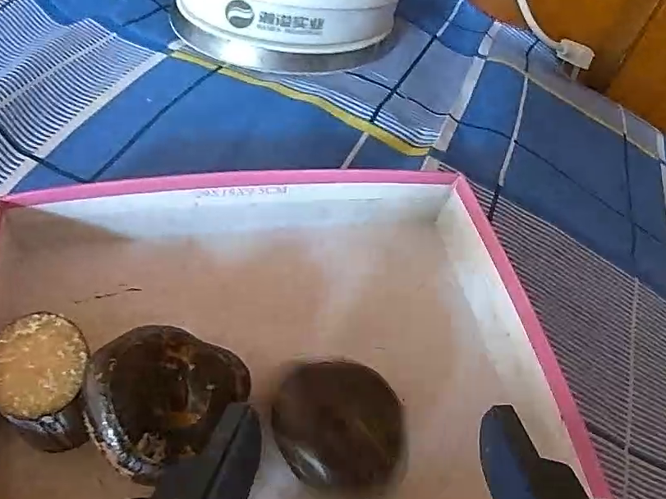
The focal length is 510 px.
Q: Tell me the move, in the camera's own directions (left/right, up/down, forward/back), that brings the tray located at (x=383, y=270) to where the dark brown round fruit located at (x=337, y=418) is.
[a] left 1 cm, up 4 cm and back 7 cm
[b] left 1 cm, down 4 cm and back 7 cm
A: b
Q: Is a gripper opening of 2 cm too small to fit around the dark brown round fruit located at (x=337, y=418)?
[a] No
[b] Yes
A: b
